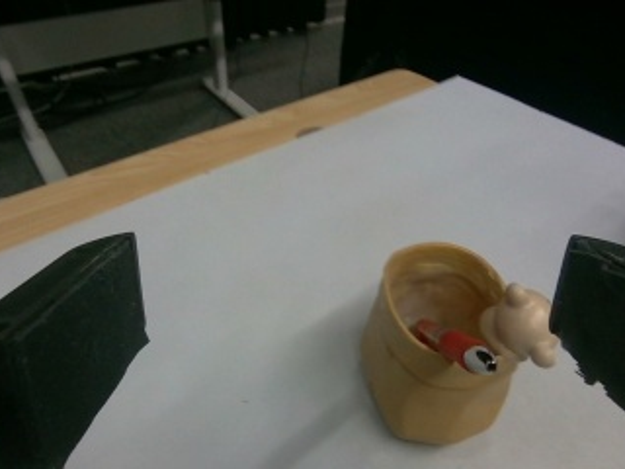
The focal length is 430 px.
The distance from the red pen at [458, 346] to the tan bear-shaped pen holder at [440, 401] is 4.6 cm.
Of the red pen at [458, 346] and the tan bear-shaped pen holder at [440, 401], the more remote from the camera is the tan bear-shaped pen holder.
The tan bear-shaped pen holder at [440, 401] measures 7.4 cm across.
